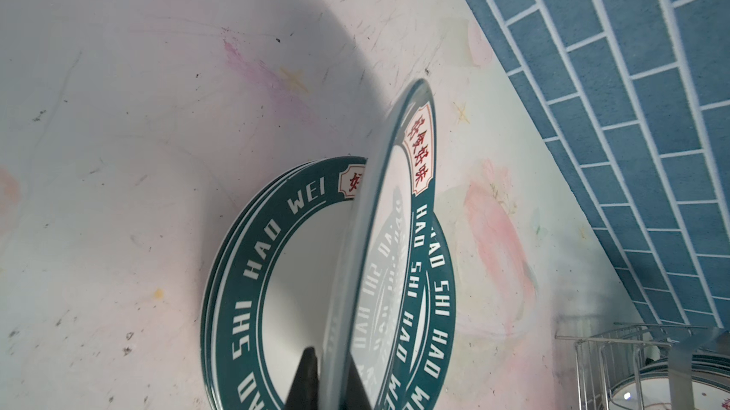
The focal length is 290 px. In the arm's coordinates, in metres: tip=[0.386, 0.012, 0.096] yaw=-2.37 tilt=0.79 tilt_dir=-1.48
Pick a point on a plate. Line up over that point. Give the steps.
Plate: at (390, 341)
Going straight down, the gripper lands at: (258, 317)
Offset right in the image ≈ 0.078 m
Offset up in the image ≈ -0.022 m
Image right, in the arm's axes = (cos(yaw), sin(yaw)) = (cos(-2.37), sin(-2.37)) = (-0.717, -0.697)
Image up, in the arm's axes = (-sin(yaw), cos(yaw)) = (0.697, -0.717)
Move = offset right × image right + offset up × image up = 0.078 × (-0.717, -0.697) + (-0.022) × (0.697, -0.717) = (-0.071, -0.039) m
Target = tip + move = (0.386, 0.012) + (-0.071, -0.039) = (0.315, -0.027) m
Distance to move = √((-0.071)² + (-0.039)²) = 0.081 m
Lined up before the move (within 0.02 m)? 0.081 ≥ 0.02, so no
